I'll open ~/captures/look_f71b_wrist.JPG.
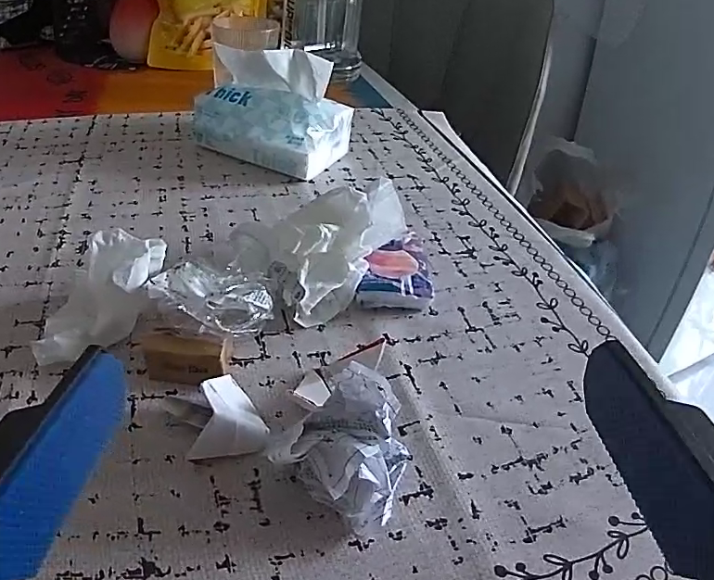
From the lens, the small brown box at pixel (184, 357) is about 0.307 metres away.
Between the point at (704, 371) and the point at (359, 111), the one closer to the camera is the point at (359, 111).
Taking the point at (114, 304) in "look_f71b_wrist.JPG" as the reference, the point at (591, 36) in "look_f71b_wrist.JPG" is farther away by 0.963 metres.
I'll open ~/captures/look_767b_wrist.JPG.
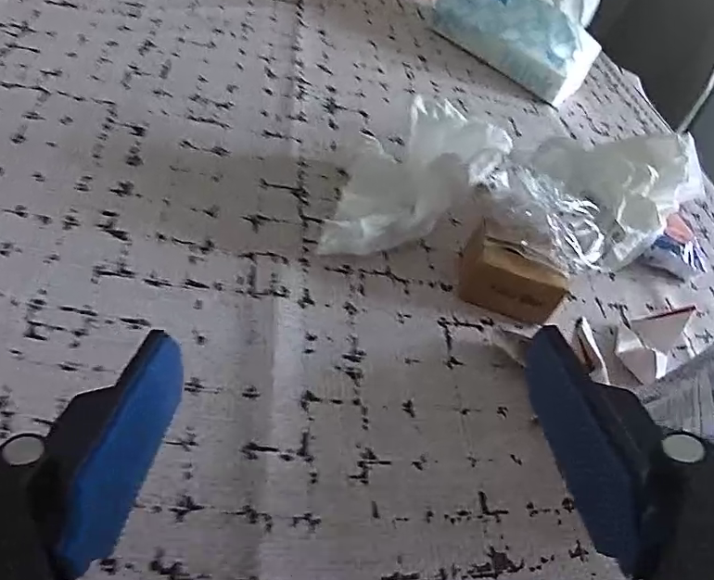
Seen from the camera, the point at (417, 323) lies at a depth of 0.243 metres.
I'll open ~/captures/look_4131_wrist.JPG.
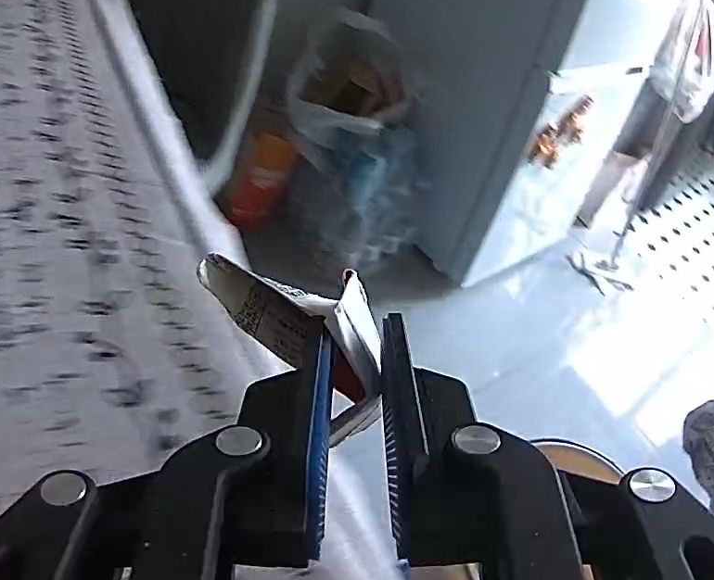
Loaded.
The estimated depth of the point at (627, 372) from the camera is 1.295 metres.
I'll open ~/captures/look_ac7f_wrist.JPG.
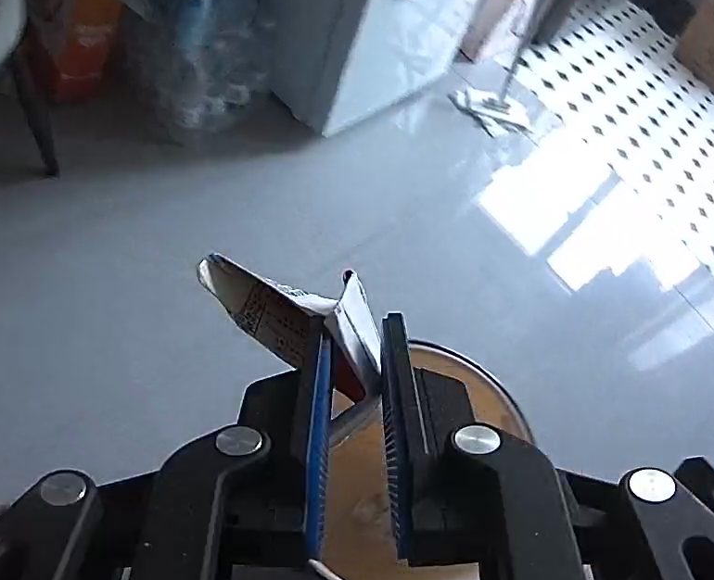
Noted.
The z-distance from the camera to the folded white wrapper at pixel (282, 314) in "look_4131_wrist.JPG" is 0.123 metres.
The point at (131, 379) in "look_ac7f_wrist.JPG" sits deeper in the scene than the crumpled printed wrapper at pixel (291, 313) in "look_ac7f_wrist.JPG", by 0.713 metres.
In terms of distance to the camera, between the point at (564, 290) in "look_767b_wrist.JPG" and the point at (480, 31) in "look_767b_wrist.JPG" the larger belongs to the point at (480, 31) in "look_767b_wrist.JPG".
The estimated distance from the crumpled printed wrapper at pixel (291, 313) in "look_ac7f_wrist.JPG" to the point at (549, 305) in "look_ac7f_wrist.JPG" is 1.098 metres.
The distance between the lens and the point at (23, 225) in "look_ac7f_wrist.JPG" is 0.881 metres.
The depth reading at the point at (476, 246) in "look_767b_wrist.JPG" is 0.259 metres.
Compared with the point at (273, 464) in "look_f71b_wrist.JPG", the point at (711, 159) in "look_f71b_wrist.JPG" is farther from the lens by 0.766 metres.
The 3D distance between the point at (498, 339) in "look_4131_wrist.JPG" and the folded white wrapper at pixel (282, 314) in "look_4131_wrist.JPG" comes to 1.215 metres.
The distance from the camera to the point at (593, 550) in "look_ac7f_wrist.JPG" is 0.073 metres.
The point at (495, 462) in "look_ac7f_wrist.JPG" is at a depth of 0.078 metres.
